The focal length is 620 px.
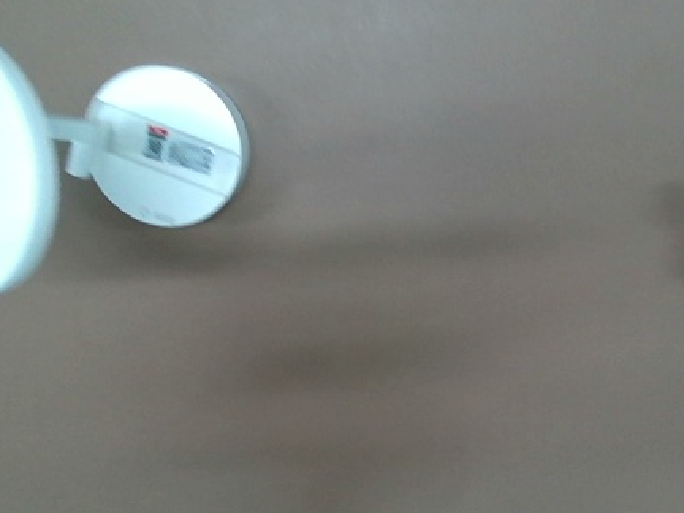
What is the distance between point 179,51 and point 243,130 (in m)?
0.078

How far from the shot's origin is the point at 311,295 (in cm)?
53.0

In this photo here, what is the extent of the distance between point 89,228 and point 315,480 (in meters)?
0.305

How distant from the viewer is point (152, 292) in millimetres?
531

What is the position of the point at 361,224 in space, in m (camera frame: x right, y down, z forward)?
(0.017, -0.026, 0.514)

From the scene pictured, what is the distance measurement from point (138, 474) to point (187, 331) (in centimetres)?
15.7

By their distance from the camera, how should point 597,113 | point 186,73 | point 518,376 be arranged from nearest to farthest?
point 186,73 → point 597,113 → point 518,376

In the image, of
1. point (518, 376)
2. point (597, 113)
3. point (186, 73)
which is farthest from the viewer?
point (518, 376)

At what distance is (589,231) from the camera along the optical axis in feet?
1.680

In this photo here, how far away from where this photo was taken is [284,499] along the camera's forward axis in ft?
1.898

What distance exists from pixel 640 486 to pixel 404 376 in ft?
0.860

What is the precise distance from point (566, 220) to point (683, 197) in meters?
0.099

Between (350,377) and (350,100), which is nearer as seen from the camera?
(350,100)

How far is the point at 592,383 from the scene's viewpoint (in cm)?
54.4

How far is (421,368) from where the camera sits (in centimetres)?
54.3

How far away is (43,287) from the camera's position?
531 millimetres

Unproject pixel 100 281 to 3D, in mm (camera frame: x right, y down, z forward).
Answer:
(-206, 22, 530)

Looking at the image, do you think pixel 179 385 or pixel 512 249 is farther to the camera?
pixel 179 385

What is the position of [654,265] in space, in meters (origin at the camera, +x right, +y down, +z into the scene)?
(0.269, 0.008, 0.518)

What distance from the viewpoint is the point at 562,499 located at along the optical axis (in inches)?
22.57

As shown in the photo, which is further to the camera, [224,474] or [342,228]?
[224,474]

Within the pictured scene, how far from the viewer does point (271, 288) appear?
529mm

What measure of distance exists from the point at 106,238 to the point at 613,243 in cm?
42.6
